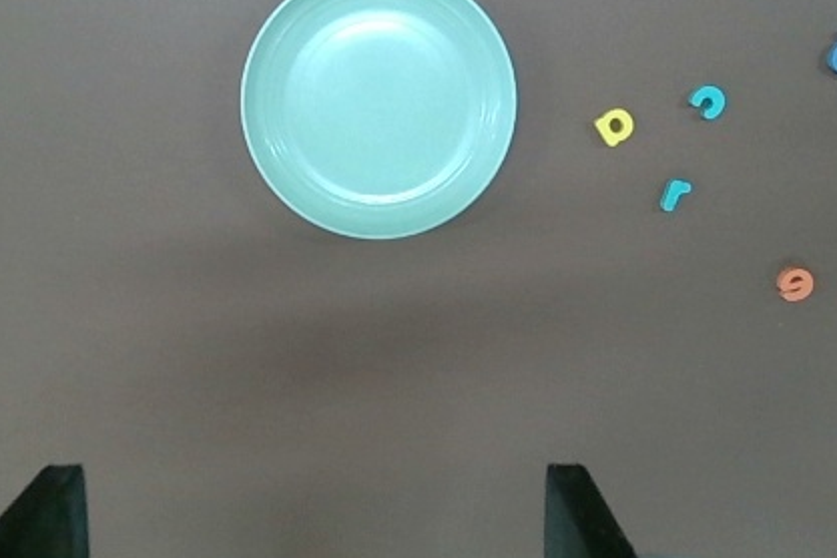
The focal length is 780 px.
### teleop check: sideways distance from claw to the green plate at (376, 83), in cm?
Right by 1.6 centimetres

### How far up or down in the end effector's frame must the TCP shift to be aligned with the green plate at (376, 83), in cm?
Up by 10.2 centimetres

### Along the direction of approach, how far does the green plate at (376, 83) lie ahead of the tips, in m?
0.420 metres

